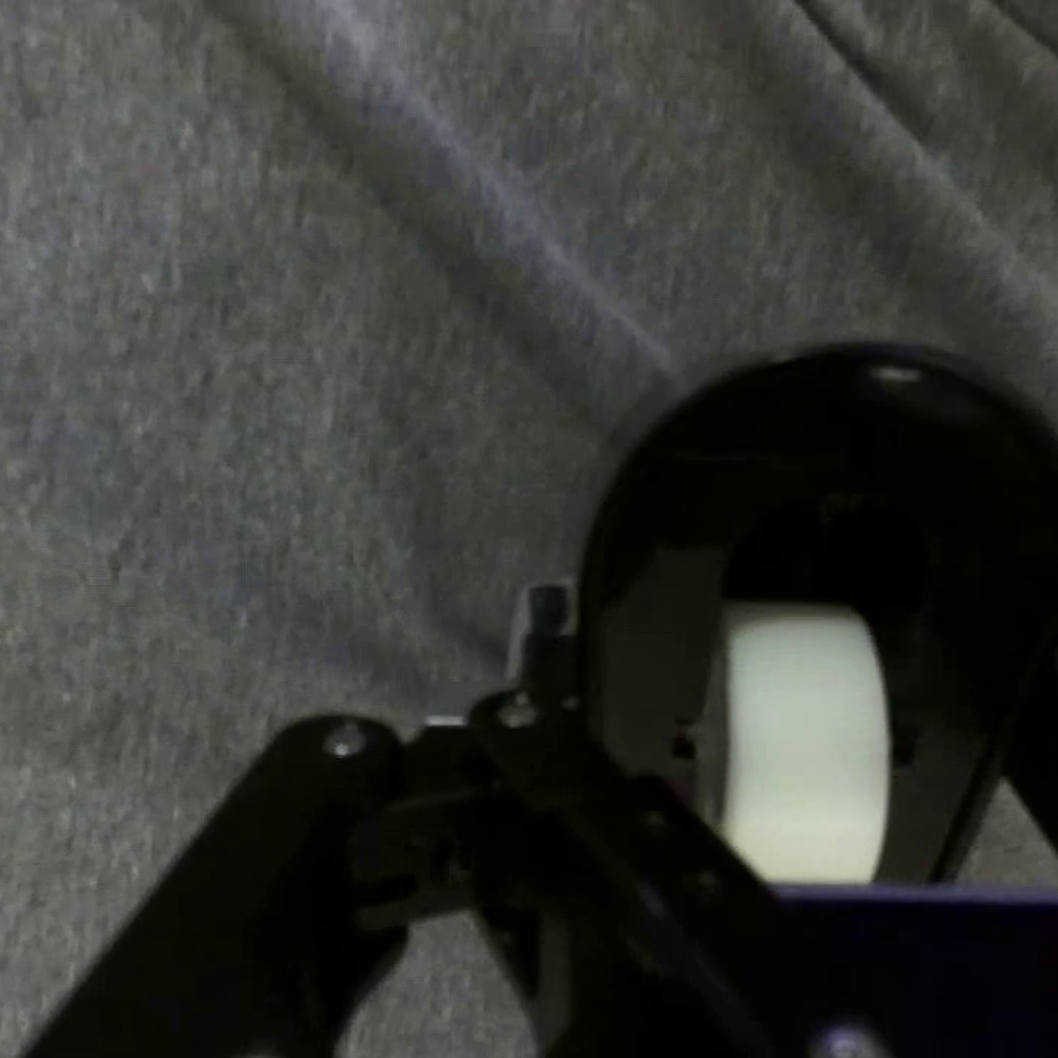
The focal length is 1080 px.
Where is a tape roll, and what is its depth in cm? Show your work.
Location: (805, 735)
Edges: (726, 740), (891, 746)
Size in the image = sqrt((891 - 726)^2 + (746 - 740)^2) = 165 px
Actual size ≈ 2.3 cm
Depth = focal length * actual size / size in the image = 1080 * 2.3 / 165 = 15.1 cm
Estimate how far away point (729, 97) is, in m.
0.192
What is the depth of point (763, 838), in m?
0.147
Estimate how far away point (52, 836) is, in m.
0.208
